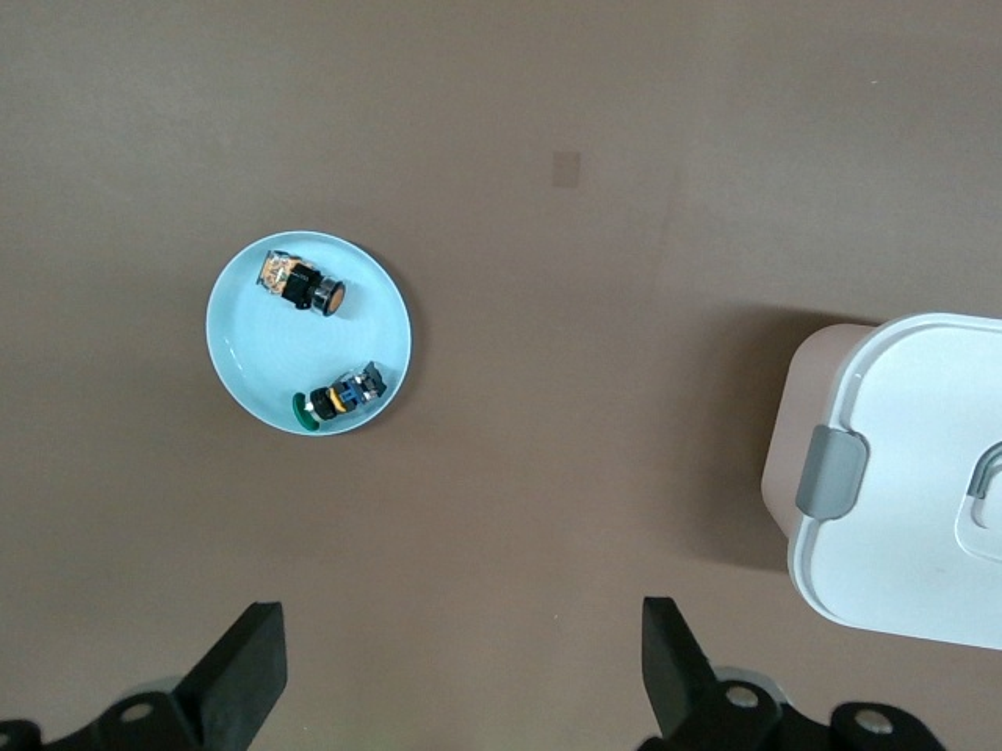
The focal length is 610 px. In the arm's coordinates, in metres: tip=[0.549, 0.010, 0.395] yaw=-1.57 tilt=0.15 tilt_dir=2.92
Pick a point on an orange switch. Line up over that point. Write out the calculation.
Orange switch: pixel (302, 285)
Going straight down, the gripper lands at: (508, 346)
Error right in the picture: about -0.173 m
Error up in the picture: about 0.062 m
Picture right, in the arm's axes = (cos(yaw), sin(yaw)) = (cos(-1.57), sin(-1.57)) = (0.001, -1.000)
Picture up, in the arm's axes = (-sin(yaw), cos(yaw)) = (1.000, 0.001)
Move = error right * picture right + error up * picture up = -0.173 * (0.001, -1.000) + 0.062 * (1.000, 0.001) = (0.062, 0.173) m
Goal = tip + move = (0.549, 0.010) + (0.062, 0.173) = (0.611, 0.183) m
Length of the move = sqrt(0.062^2 + 0.173^2) = 0.184 m
Lined up before the move (within 0.02 m)? 0.184 >= 0.02, so no
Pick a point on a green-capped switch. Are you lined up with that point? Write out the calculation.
Green-capped switch: pixel (340, 399)
Going straight down, the gripper lands at: (508, 346)
Error right in the picture: about -0.147 m
Error up in the picture: about -0.037 m
Picture right, in the arm's axes = (cos(yaw), sin(yaw)) = (cos(-1.57), sin(-1.57)) = (0.001, -1.000)
Picture up, in the arm's axes = (-sin(yaw), cos(yaw)) = (1.000, 0.001)
Move = error right * picture right + error up * picture up = -0.147 * (0.001, -1.000) + (-0.037) * (1.000, 0.001) = (-0.037, 0.147) m
Goal = tip + move = (0.549, 0.010) + (-0.037, 0.147) = (0.512, 0.157) m
Length of the move = sqrt((-0.037)^2 + 0.147^2) = 0.152 m
Lined up (within 0.02 m)? 0.152 >= 0.02, so no
